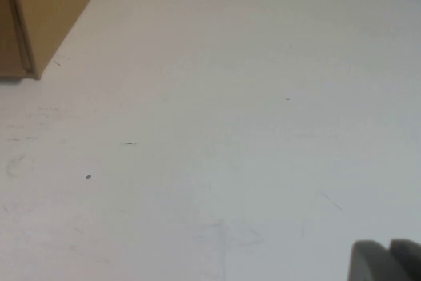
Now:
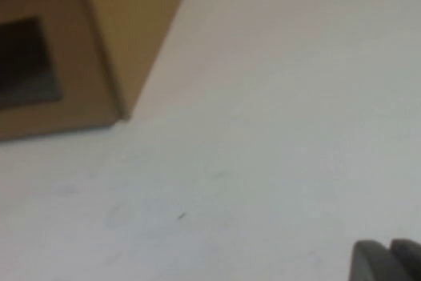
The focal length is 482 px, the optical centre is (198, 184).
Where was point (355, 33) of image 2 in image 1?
[275, 35]
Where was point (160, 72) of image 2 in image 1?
[79, 38]
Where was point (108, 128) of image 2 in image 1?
[14, 83]
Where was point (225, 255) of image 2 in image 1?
[123, 222]
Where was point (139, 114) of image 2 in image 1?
[51, 75]
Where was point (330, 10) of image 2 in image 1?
[254, 11]
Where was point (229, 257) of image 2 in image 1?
[127, 224]
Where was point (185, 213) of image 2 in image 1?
[87, 177]
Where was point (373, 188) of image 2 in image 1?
[272, 175]
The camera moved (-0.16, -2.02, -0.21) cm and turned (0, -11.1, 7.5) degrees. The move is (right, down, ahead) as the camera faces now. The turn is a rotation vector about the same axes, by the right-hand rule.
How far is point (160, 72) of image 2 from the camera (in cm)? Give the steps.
Same point in image 1: (79, 38)
Lens distortion: small
With the camera's turn undone = (79, 38) rotated by (0, 11.1, -7.5) degrees = (157, 53)
Shift in y = 53 − 72 = -19 px
Pixels from centre = 53 − 184 = -131 px
Depth = (focal length × move down − pixels from centre × move ahead) ÷ shift = (482 × (-2.02) − (-131) × (-0.21)) ÷ (-19) = (-973.64 − 27.51) ÷ (-19) = -1001.15 ÷ (-19) = 52.7 cm
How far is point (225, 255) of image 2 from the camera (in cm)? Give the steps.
Same point in image 1: (123, 222)
Lens distortion: small
With the camera's turn undone = (123, 222) rotated by (0, 11.1, -7.5) degrees = (222, 225)
Shift in y = 225 − 255 = -30 px
Pixels from centre = 225 − 184 = 41 px
Depth = (focal length × move down − pixels from centre × move ahead) ÷ shift = (482 × (-2.02) − 41 × (-0.21)) ÷ (-30) = (-973.64 − (-8.61)) ÷ (-30) = -965.03 ÷ (-30) = 32.2 cm
